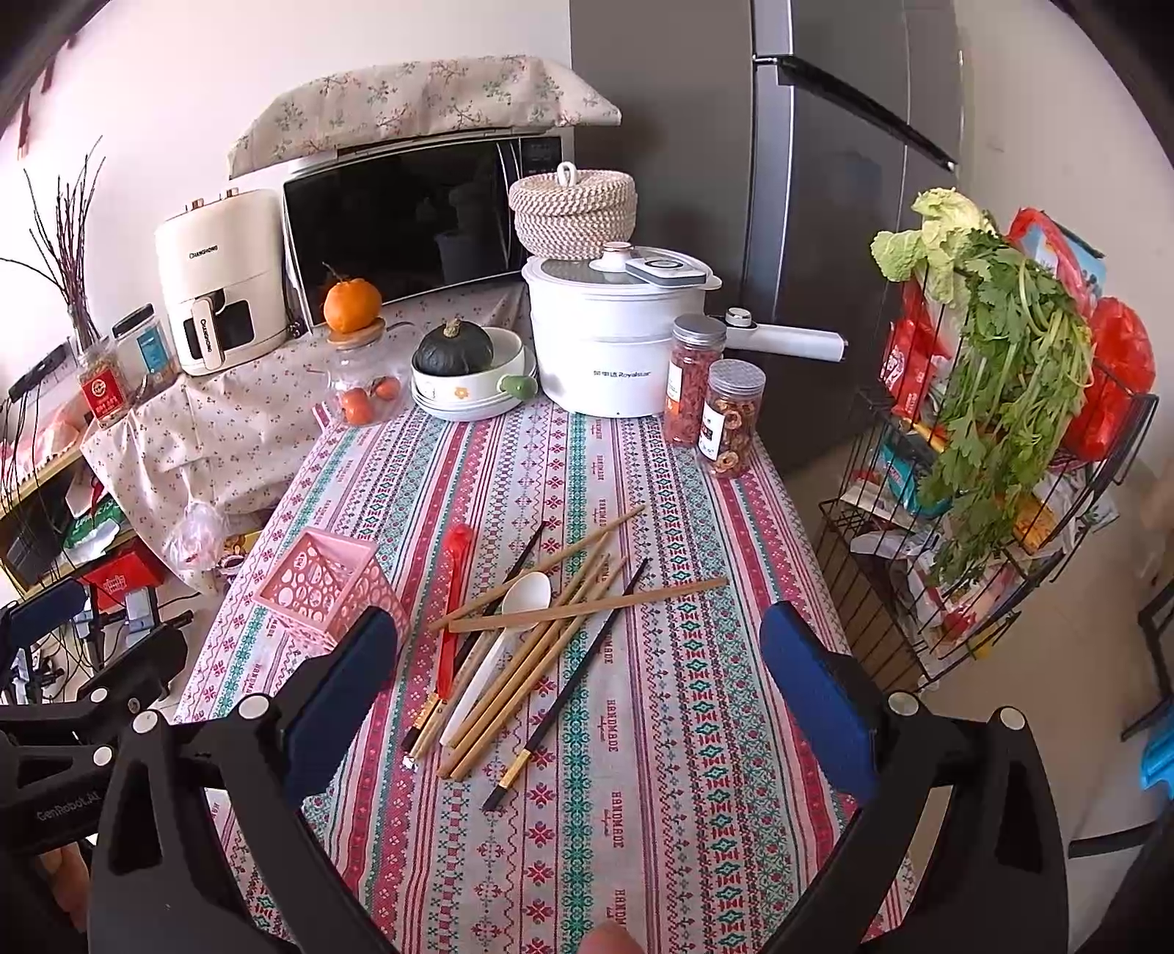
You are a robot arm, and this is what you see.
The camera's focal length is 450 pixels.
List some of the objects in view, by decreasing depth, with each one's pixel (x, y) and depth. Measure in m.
white bowl: [509, 357], 0.574 m
glass jar: [366, 386], 0.564 m
dark green pumpkin: [458, 347], 0.534 m
orange pumpkin: [350, 306], 0.499 m
white electric pot: [603, 340], 0.483 m
woven basket: [569, 213], 0.465 m
glass jar: [699, 339], 0.435 m
glass jar: [731, 411], 0.431 m
white plastic spoon: [532, 591], 0.368 m
pink plastic basket: [324, 581], 0.323 m
wooden chopstick: [519, 666], 0.322 m
wooden chopstick: [439, 716], 0.288 m
wooden chopstick: [458, 763], 0.261 m

